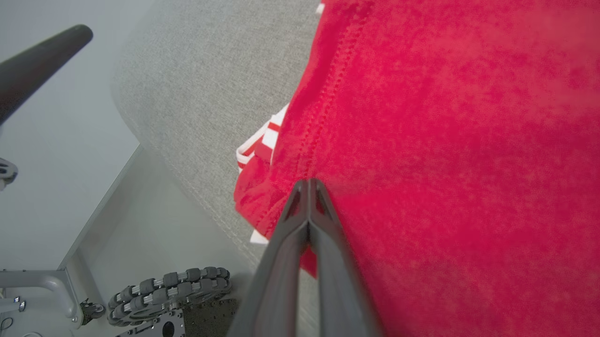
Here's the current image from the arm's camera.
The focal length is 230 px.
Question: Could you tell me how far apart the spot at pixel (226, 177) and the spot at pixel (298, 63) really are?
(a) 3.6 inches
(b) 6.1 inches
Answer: a

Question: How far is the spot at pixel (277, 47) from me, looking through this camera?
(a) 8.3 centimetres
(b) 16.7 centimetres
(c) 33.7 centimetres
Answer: b

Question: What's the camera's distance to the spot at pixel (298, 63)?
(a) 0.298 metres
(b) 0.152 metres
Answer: b

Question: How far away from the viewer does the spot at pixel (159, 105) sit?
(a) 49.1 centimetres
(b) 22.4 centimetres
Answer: b

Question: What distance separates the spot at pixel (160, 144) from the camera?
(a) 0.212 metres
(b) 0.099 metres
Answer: a

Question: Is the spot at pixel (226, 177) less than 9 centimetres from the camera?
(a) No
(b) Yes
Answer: a

